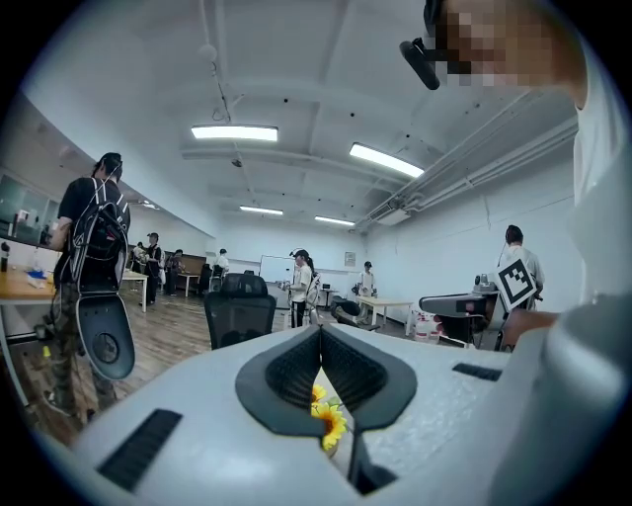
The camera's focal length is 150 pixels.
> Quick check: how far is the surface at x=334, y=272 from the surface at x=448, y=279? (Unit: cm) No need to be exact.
394 centimeters
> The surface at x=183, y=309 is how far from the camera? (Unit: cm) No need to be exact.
289 centimeters
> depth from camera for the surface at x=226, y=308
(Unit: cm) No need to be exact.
90 centimeters
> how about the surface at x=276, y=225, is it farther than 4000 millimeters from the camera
Yep
